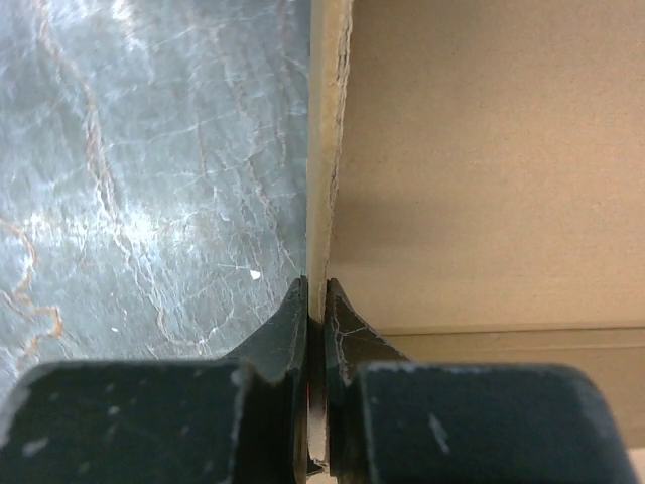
What's the camera depth reading for pixel (2, 337)? 167 millimeters
How far is pixel (187, 114) from me, looking through this camera? 156 millimeters
In this image, which is closer: pixel (147, 196) or pixel (493, 397)? Pixel (493, 397)
what is distance of pixel (331, 364) to the camera 73 millimeters
I need to know: is pixel (409, 313) over 430 millimeters from the camera? (Y/N) N
Camera-to-pixel (566, 226) range? 173 millimeters
